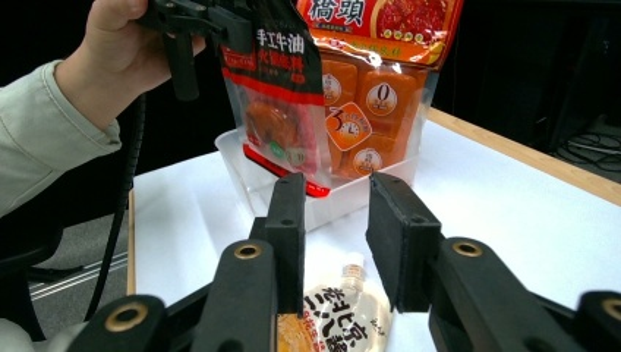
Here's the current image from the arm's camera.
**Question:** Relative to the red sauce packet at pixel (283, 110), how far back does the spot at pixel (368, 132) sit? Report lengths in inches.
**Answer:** about 6.1 inches

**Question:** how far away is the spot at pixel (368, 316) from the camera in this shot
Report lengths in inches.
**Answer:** about 10.6 inches

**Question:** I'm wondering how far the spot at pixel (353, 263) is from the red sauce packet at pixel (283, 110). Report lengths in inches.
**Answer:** about 6.3 inches

